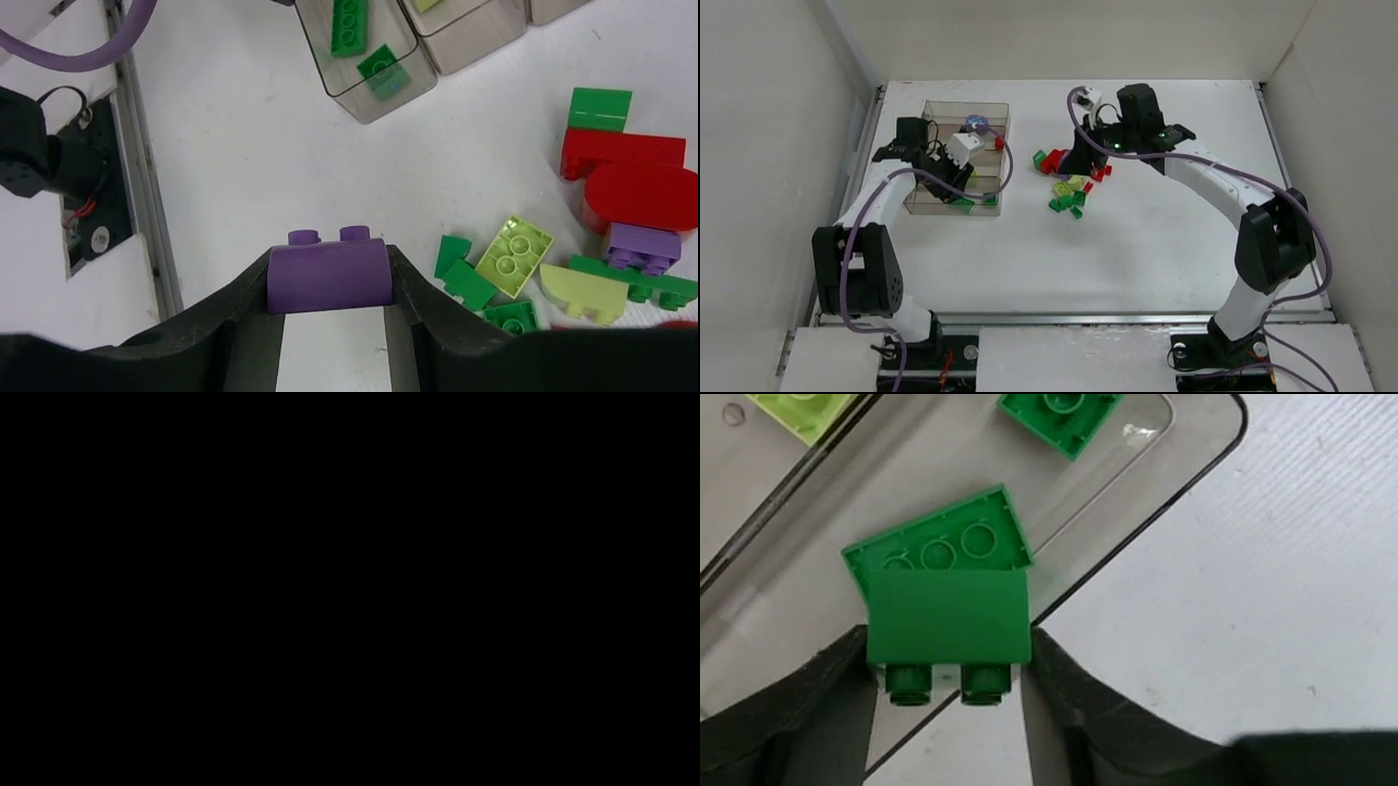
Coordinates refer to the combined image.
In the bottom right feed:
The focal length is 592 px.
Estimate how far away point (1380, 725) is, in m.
0.241
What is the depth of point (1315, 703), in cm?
24.0
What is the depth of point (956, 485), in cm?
21.9
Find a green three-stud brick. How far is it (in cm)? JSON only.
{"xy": [940, 541], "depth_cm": 20.6}
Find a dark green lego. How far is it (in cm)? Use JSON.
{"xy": [946, 619], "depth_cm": 11.4}
